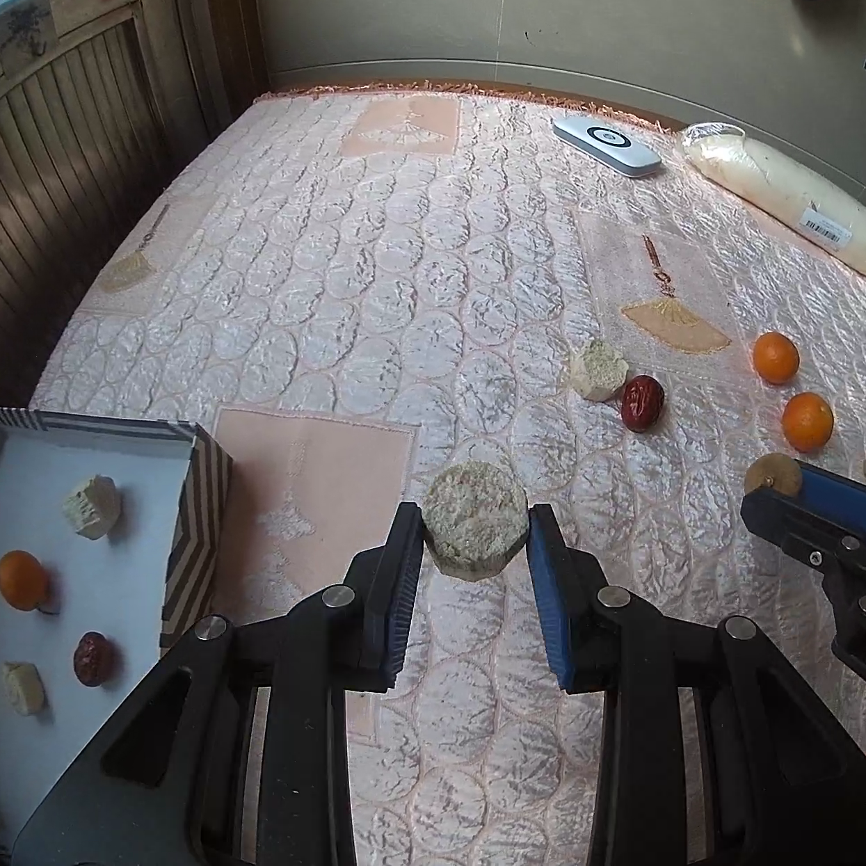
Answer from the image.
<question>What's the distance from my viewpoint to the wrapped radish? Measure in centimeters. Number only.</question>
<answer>28.3</answer>
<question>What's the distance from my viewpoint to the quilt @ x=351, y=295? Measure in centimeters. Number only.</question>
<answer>22.6</answer>
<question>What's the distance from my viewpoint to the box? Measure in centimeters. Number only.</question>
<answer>13.8</answer>
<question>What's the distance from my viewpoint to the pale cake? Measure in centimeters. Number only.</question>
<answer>11.3</answer>
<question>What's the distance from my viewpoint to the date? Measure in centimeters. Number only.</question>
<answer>18.9</answer>
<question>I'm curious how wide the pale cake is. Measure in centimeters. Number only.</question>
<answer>2.8</answer>
